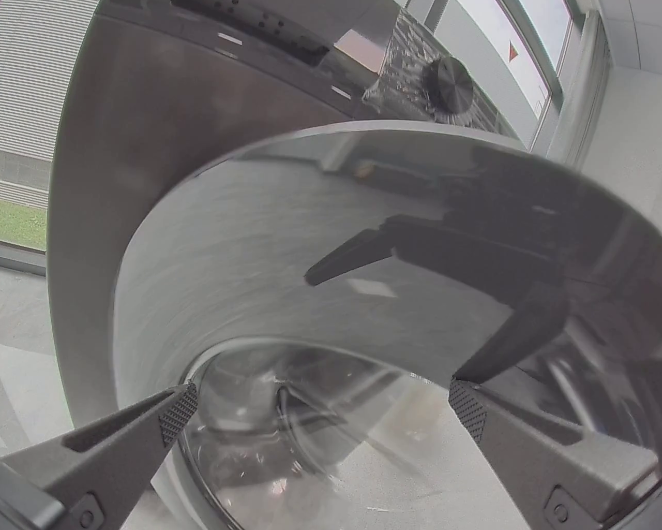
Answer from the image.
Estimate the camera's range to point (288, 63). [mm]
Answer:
162 mm
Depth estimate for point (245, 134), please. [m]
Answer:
0.179 m
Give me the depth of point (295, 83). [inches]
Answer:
6.8 in
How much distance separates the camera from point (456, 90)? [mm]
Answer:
218 mm
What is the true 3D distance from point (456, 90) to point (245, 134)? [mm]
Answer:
204 mm
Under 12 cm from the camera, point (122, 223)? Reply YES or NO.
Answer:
NO
